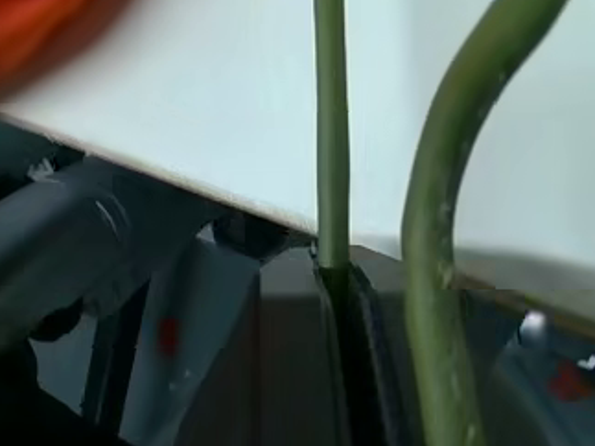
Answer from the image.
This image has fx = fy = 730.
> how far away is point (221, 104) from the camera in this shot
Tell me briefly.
Maybe 137mm.
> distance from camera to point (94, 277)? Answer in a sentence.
That's 471mm.
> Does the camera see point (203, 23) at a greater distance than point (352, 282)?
yes
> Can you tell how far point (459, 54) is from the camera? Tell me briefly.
Close to 56mm.
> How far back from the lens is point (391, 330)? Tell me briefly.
Around 72mm.
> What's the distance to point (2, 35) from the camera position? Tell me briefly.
Close to 157mm.
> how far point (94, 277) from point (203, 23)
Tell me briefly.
Somewhere around 361mm.
